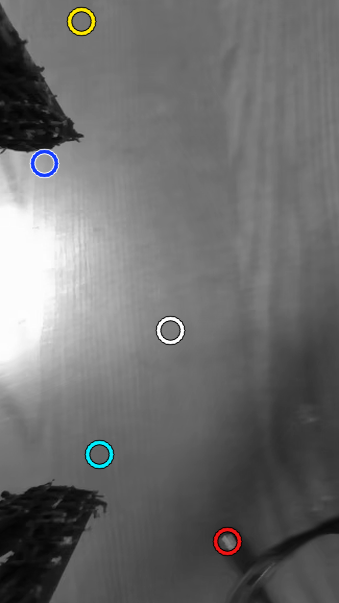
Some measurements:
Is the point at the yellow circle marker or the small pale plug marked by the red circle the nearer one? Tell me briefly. Looks like the small pale plug marked by the red circle.
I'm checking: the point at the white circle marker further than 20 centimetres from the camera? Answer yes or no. Yes
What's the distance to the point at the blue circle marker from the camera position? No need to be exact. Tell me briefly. That's 29 centimetres.
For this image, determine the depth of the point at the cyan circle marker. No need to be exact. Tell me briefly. It's roughly 27 centimetres from the lens.
